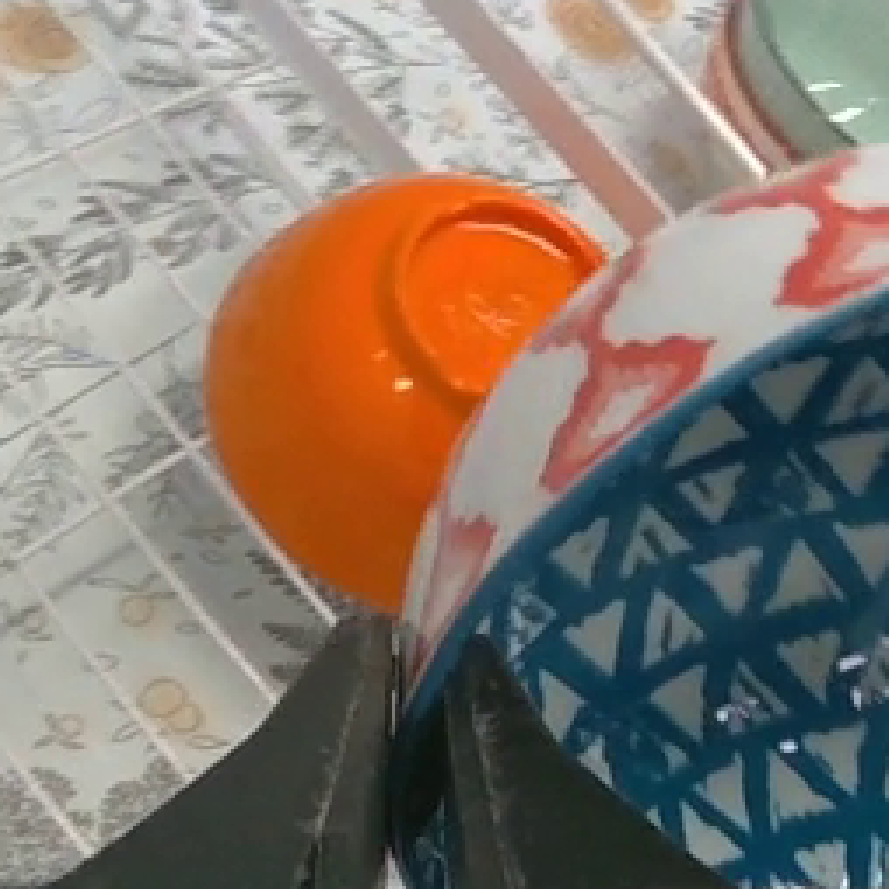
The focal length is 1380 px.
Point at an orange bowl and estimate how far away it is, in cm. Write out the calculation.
Location: (358, 341)
Endpoints: (266, 526), (474, 177)
Apparent size = sqrt((474 - 266)^2 + (526 - 177)^2) = 406 px
Real size ≈ 9.4 cm
Depth = focal length * real size / apparent size = 1380 * 9.4 / 406 = 32.0 cm
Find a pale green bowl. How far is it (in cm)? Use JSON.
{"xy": [841, 57], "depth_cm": 50.1}
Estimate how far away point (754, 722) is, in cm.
19.1
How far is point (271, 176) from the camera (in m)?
0.435
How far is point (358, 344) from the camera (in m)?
0.301
